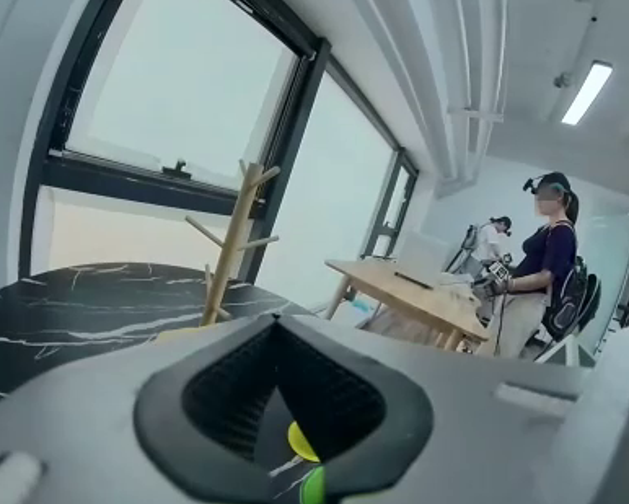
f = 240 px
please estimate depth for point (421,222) Its depth is about 345.7 centimetres.
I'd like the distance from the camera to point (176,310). I'd estimate 48.5 centimetres.
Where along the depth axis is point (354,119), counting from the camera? 158.3 centimetres from the camera.
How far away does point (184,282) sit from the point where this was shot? I'd estimate 60.0 centimetres.
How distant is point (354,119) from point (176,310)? I get 164.0 centimetres.
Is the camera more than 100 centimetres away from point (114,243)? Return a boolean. False
